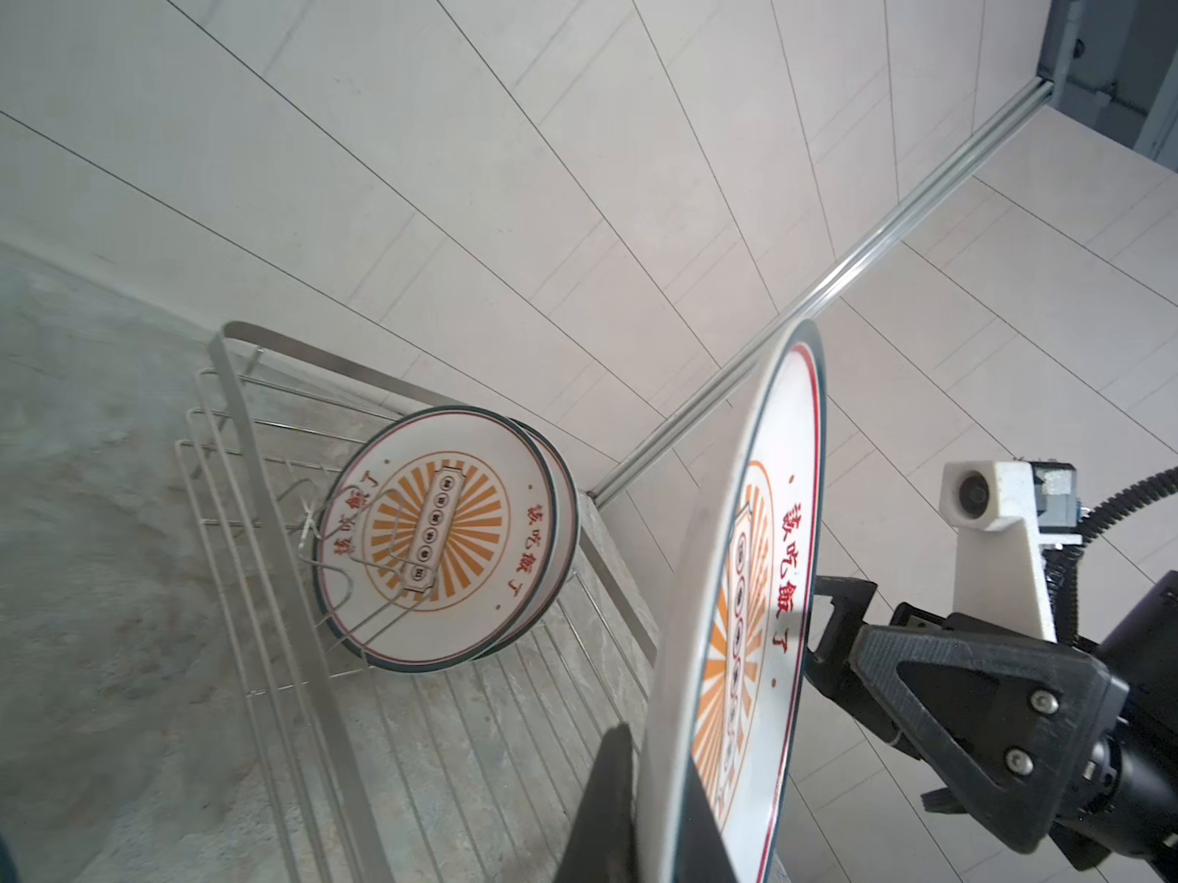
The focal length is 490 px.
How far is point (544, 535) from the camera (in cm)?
34.4
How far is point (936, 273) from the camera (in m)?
0.780
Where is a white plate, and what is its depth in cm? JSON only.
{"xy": [487, 550], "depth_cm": 35.1}
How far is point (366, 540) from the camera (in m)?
0.363
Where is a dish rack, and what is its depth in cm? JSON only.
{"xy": [423, 777], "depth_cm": 33.7}
